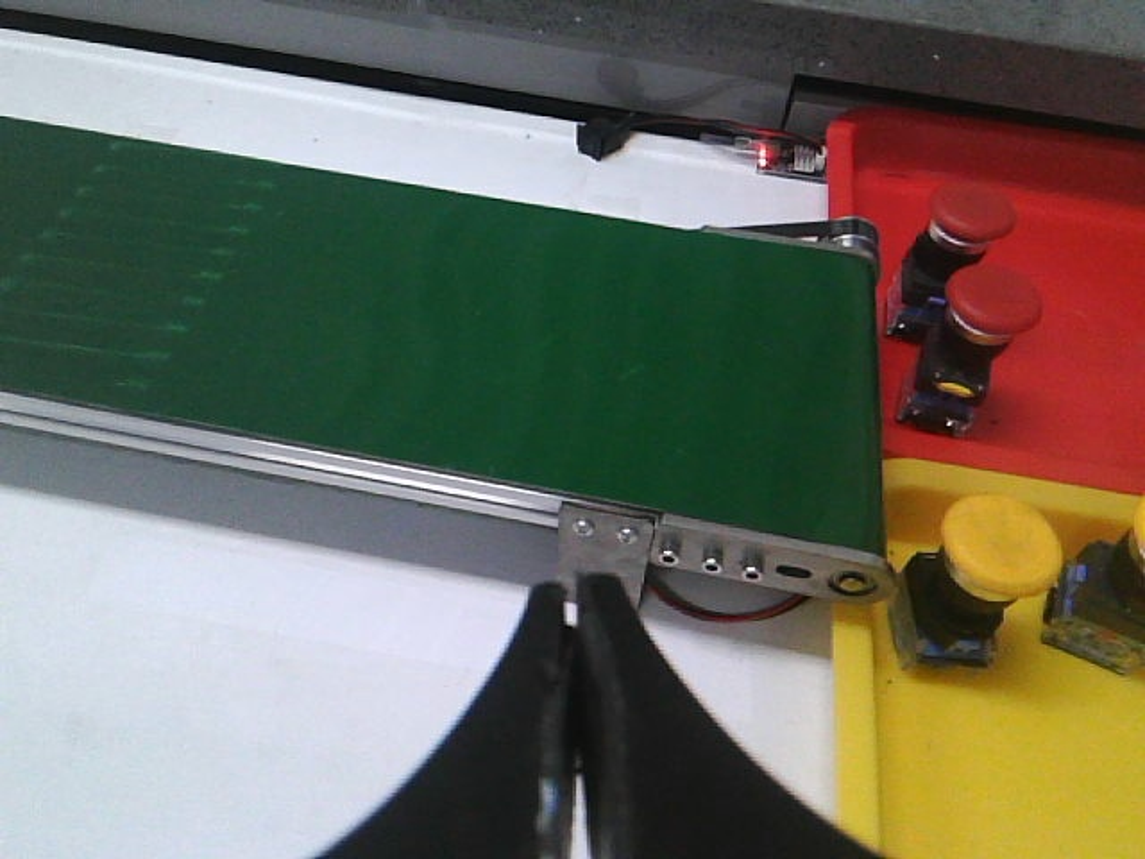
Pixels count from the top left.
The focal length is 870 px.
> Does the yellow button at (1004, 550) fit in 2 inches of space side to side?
yes
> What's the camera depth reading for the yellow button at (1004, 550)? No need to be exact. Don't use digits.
eleven inches
